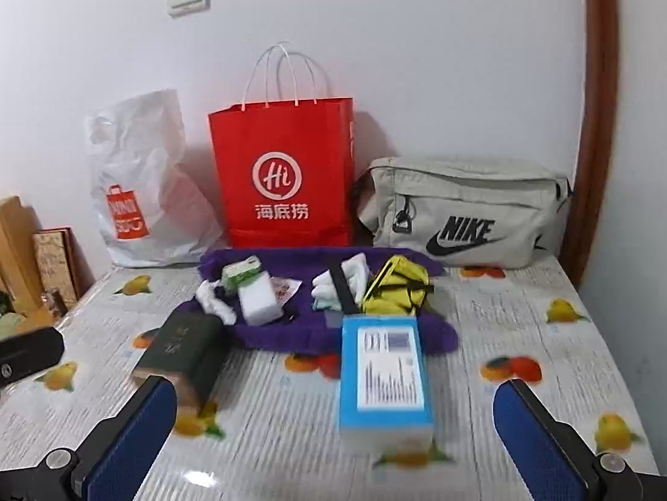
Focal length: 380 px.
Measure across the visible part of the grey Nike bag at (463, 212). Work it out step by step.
Physical size ≈ 18.9 cm
Edges: (461, 267), (466, 159)
Size in the image = √((466 - 461)² + (267 - 159)²) = 108 px
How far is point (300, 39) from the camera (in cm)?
60.0
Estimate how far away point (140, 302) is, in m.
0.588
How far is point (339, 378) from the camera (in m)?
0.445
